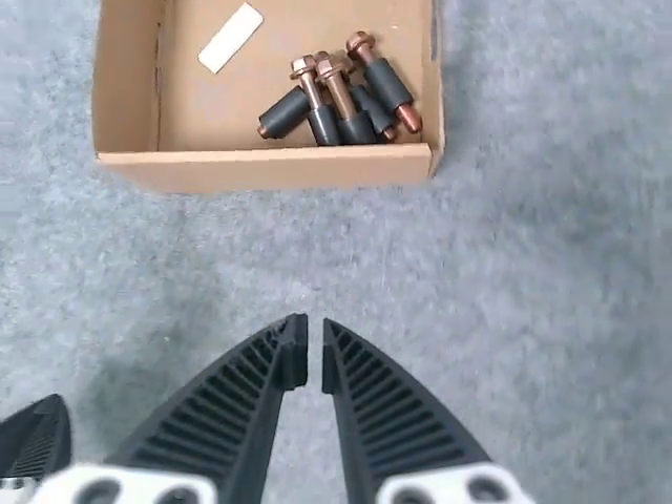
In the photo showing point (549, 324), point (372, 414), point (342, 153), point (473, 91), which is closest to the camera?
point (372, 414)

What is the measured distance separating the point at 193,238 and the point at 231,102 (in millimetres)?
98

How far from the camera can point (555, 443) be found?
0.279m

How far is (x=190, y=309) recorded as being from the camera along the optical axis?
0.315m

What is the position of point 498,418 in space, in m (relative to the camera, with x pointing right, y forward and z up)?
(0.091, 0.285, -0.100)

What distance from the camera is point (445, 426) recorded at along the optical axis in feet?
0.298

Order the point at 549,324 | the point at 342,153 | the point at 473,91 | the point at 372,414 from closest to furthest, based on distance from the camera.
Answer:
the point at 372,414, the point at 342,153, the point at 549,324, the point at 473,91

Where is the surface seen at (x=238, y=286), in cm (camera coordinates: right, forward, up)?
(-7.1, 31.3, -2.2)

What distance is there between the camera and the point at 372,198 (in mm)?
311

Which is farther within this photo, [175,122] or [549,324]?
[175,122]

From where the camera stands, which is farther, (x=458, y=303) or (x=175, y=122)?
(x=175, y=122)

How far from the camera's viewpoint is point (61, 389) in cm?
31.9

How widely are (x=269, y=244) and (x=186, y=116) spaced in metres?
0.109

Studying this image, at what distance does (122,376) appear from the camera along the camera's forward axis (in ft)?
1.034

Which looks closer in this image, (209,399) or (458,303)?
(209,399)

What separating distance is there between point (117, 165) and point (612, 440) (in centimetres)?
32.4

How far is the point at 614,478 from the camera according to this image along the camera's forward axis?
27.3 cm

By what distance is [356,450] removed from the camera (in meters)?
0.087

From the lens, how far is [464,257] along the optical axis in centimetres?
29.8

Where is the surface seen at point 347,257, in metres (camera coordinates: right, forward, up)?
(0.001, 0.307, -0.004)

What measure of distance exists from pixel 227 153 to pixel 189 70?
0.393 ft

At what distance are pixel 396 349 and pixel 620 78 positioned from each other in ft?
0.733

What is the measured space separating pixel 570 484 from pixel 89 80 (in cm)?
41.5
